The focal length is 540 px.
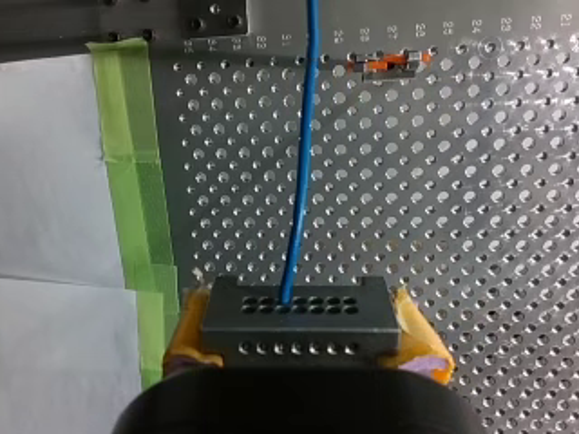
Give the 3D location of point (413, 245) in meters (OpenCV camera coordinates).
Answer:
(0.103, 0.023, 0.449)

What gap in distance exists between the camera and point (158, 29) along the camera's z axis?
440 millimetres

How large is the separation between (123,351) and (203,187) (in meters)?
0.188

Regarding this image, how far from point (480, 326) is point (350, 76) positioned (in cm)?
23.2

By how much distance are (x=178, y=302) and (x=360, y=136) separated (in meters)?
0.224

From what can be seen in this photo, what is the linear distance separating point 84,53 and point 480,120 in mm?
324

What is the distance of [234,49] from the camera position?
1.422 feet

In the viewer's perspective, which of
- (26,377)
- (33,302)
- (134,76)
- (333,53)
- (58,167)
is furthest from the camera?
(26,377)

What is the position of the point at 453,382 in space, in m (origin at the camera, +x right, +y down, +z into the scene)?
(0.142, 0.144, 0.469)

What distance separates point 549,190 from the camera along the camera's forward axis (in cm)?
41.6

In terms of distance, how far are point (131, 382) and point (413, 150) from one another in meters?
0.348

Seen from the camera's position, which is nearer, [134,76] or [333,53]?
[333,53]

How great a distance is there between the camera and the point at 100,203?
489 millimetres

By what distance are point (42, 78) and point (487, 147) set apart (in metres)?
0.371

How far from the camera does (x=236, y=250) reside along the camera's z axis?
47.5cm

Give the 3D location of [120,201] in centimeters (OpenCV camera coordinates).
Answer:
(-15.0, -1.4, 48.4)

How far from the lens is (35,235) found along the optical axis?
0.513 metres

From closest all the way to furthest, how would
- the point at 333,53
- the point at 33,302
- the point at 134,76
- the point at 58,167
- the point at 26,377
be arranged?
the point at 333,53
the point at 134,76
the point at 58,167
the point at 33,302
the point at 26,377

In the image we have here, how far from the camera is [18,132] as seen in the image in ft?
1.601

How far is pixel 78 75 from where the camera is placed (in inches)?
18.23

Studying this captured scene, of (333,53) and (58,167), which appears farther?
(58,167)

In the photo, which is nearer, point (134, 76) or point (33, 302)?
point (134, 76)

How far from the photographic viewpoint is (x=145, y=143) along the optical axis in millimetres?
467
